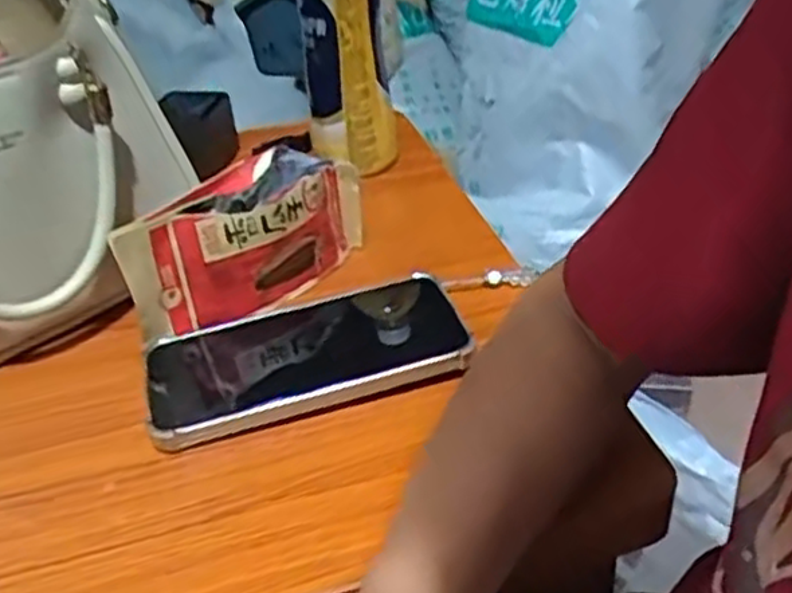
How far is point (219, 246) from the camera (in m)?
0.48
